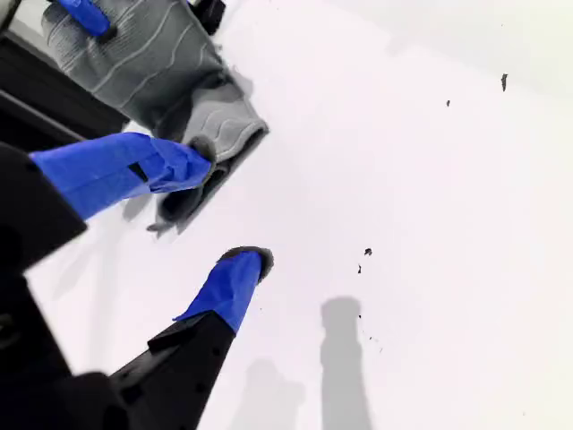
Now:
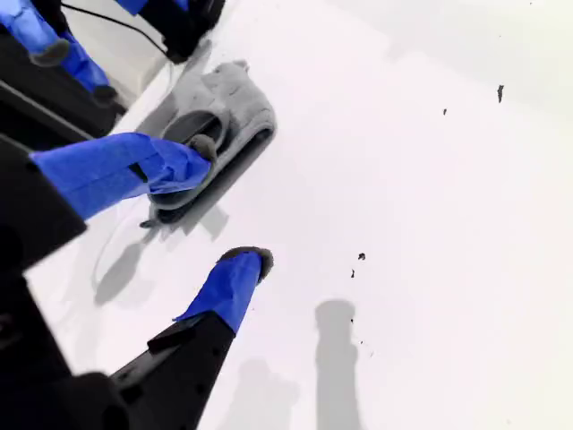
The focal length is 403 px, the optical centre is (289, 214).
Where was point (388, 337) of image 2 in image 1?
[395, 333]
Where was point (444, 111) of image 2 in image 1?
[447, 102]
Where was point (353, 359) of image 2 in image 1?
[360, 357]
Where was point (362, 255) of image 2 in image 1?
[368, 250]
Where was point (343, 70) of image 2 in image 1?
[342, 66]
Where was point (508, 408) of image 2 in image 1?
[522, 402]
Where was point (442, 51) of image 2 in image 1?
[443, 43]
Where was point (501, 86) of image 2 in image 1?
[505, 75]
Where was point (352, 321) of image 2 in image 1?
[360, 316]
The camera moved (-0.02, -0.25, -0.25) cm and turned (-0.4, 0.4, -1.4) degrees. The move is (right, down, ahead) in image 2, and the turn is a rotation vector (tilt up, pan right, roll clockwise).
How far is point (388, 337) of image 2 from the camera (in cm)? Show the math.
In image 1: (395, 333)
Lens distortion: small
Corrected for the turn = (395, 333) rotated by (0.4, -0.4, 1.4) degrees = (389, 332)
Shift in y = 332 - 337 = -5 px, too small to triangulate
Depth by eye: about 15.0 cm
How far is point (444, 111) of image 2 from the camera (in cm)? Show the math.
In image 1: (447, 102)
Lens distortion: small
Corrected for the turn = (447, 102) rotated by (0.4, -0.4, 1.4) degrees = (447, 103)
Shift in y = 103 - 111 = -8 px, too small to triangulate
Depth by eye: about 17.7 cm
